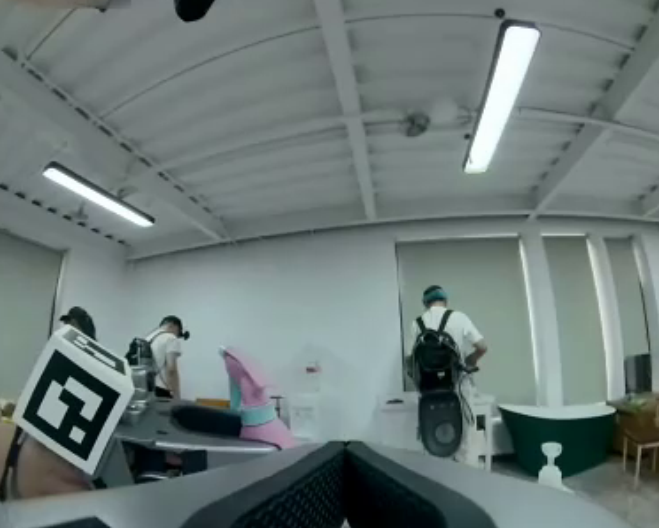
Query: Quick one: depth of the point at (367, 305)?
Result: Close to 2771 mm.
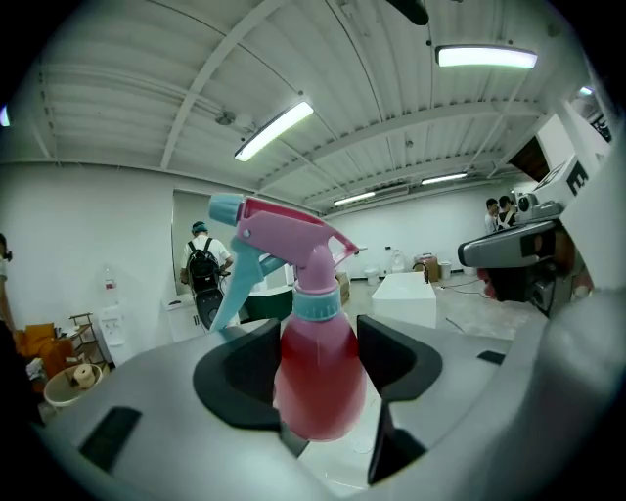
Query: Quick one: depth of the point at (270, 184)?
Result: Close to 2726 mm.
